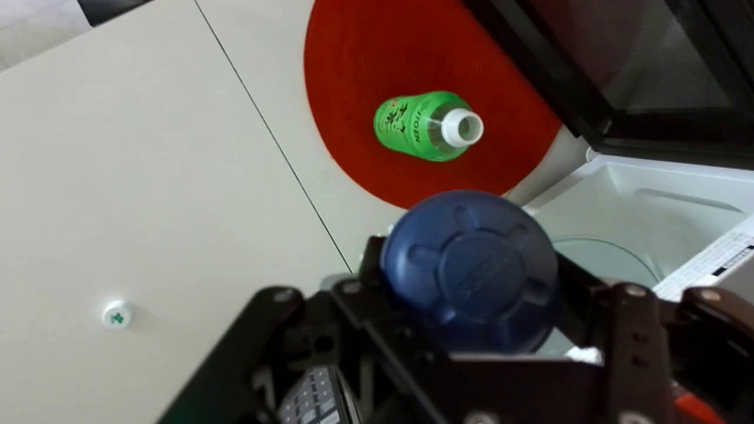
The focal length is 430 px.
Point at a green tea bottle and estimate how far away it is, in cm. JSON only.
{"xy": [427, 125], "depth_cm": 38.1}
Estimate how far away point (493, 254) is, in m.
0.130
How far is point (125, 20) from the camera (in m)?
0.457
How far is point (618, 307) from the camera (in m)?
0.111
